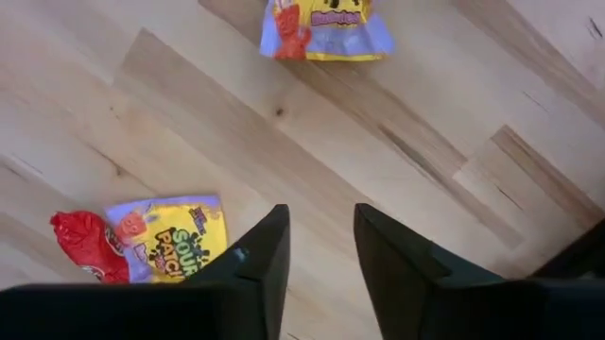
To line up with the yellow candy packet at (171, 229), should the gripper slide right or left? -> Left
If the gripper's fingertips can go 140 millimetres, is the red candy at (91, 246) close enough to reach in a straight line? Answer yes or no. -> No
